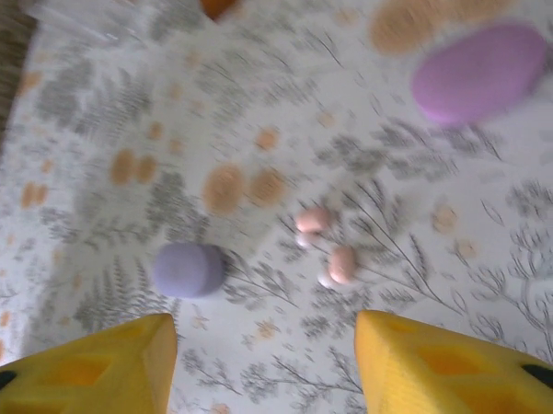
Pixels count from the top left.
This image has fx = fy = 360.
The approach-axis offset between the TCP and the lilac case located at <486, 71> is 109 mm.
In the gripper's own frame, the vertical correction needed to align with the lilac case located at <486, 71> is 53 mm up.
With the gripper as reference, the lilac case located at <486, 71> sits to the right.
